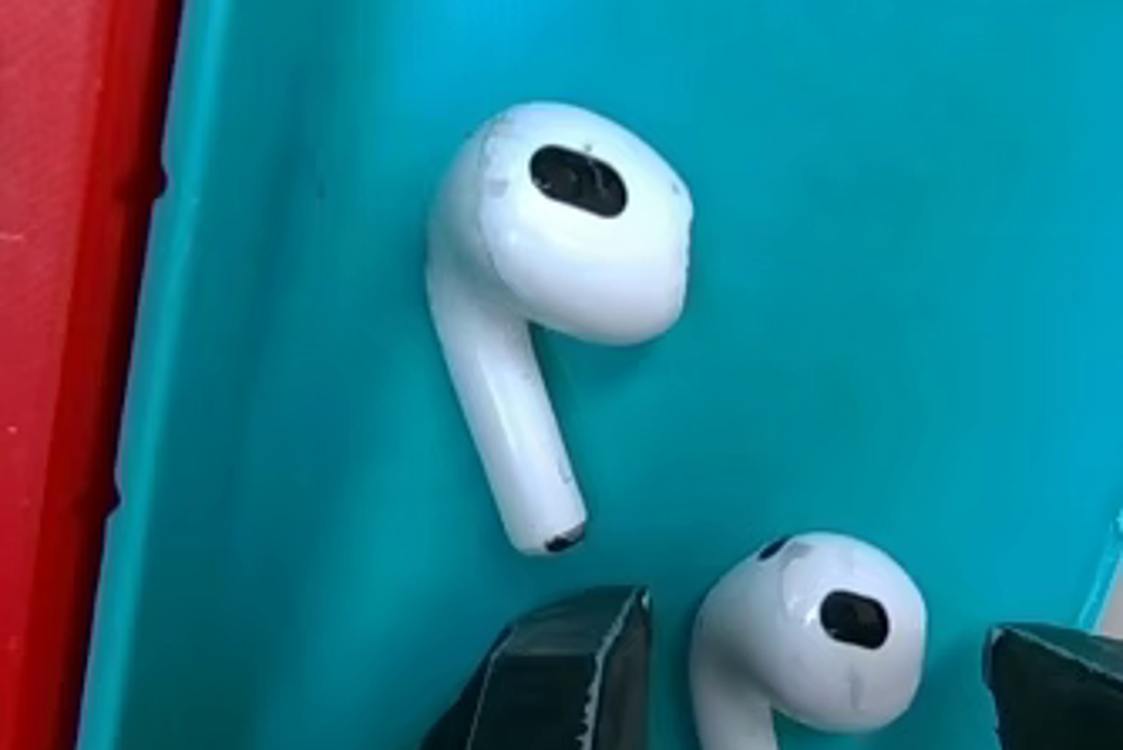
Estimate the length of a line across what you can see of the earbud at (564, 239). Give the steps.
Real size ≈ 2.3 cm
Edges: (476, 442), (615, 125)
Apparent size = √((615 − 476)² + (442 − 125)²) = 346 px
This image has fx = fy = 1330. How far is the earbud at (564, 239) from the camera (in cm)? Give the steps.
Distance = focal length × real size / apparent size = 1330 × 2.3 / 346 = 8.8 cm
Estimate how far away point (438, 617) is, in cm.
10.1
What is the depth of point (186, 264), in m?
0.074
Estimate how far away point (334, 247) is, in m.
0.089
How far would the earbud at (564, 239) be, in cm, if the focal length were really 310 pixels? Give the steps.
Distance = focal length × real size / apparent size = 310 × 2.3 / 346 = 2.1 cm
